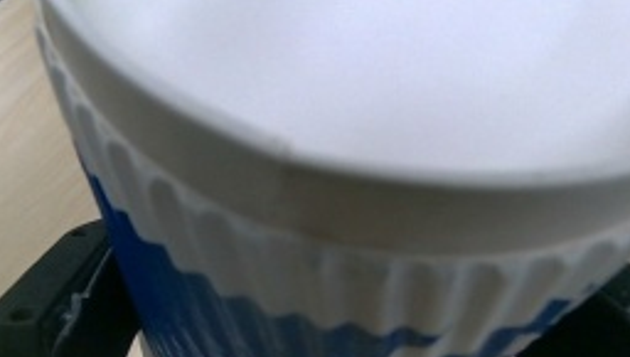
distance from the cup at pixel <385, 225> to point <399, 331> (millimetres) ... 16
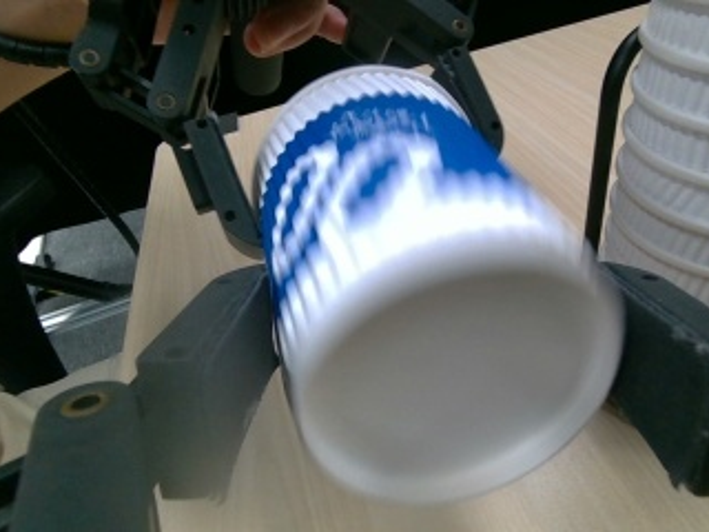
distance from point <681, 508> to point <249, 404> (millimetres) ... 164
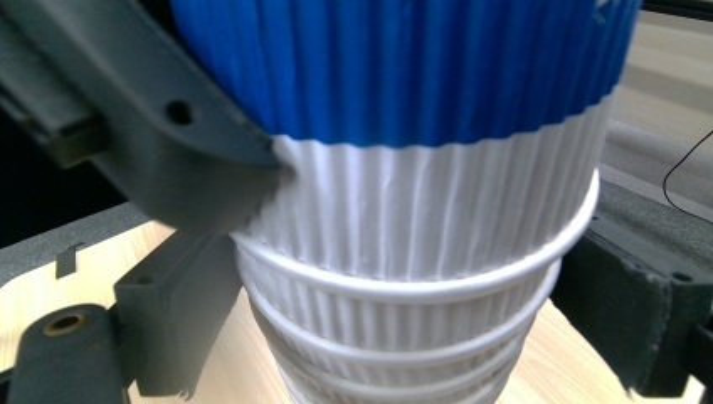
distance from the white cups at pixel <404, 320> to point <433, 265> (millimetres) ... 11
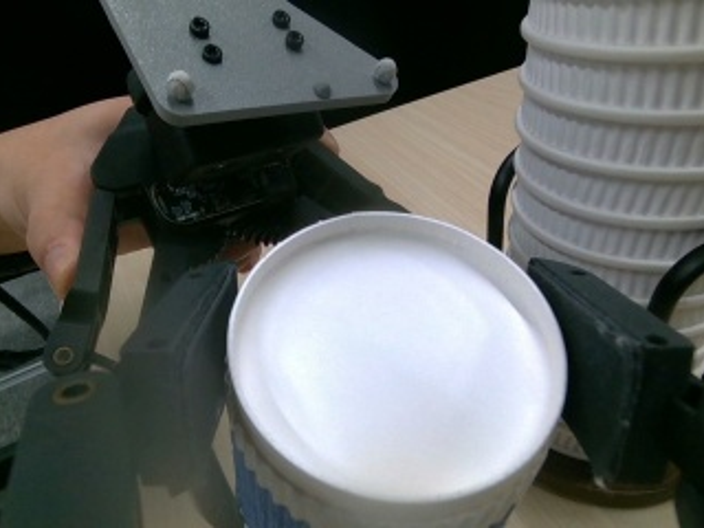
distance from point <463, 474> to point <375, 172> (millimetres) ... 416
